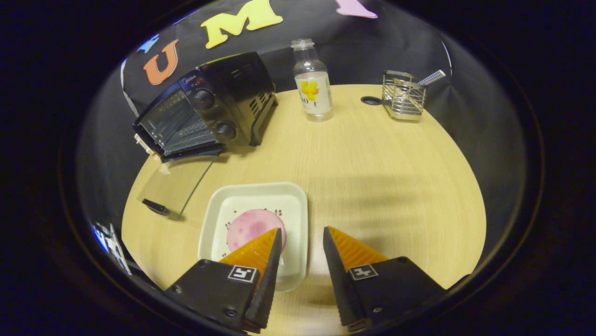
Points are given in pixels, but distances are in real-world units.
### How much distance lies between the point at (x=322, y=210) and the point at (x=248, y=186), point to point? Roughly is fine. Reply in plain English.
Looks like 11 centimetres.

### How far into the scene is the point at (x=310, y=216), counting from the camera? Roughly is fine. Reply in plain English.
Close to 18 centimetres.

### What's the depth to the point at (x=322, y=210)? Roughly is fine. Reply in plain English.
I'd estimate 18 centimetres.

